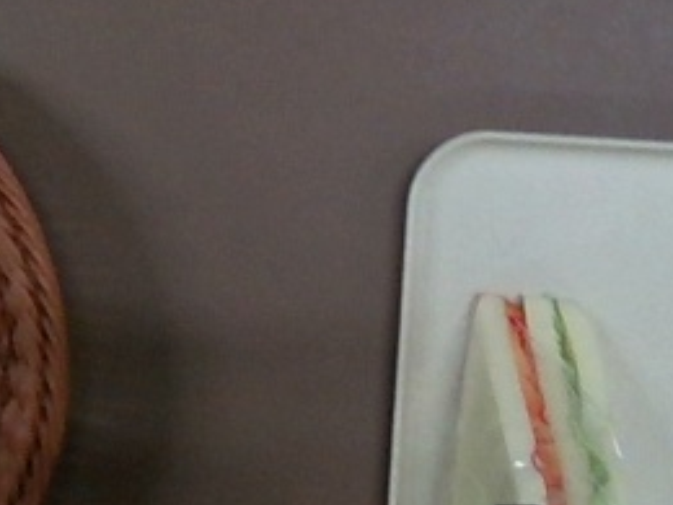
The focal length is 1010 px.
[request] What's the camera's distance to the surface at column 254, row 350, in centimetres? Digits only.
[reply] 45.6
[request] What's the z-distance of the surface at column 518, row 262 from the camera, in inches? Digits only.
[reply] 17.4
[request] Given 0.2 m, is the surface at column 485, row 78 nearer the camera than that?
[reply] no
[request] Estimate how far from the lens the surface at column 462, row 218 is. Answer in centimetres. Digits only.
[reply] 44.0
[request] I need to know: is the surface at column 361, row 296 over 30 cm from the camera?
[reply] yes
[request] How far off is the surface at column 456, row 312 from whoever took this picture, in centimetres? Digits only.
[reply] 44.5
